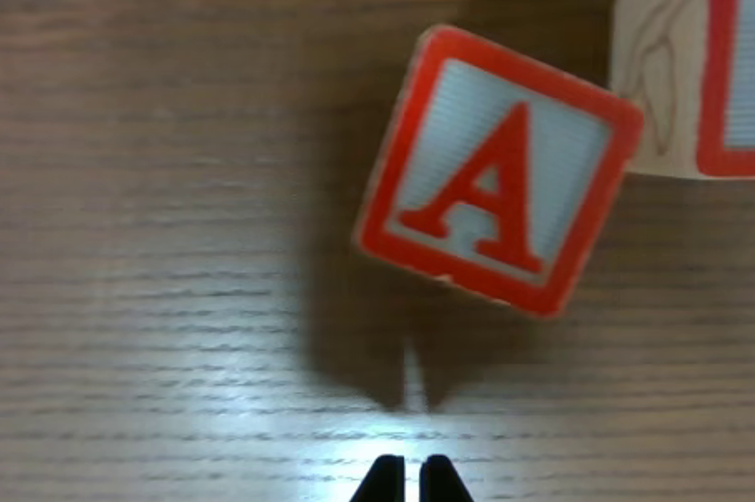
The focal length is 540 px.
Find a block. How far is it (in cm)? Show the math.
Location: (509, 147)
Opposite edges: (452, 283), (539, 64)
Apparent size = √((539 − 452)² + (283 − 64)²) = 236 px
True size ≈ 2.9 cm
Depth = focal length × true size ÷ apparent size = 540 × 2.9 ÷ 236 = 6.6 cm
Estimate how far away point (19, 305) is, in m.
0.102
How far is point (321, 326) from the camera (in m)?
0.104
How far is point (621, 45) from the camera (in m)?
0.088
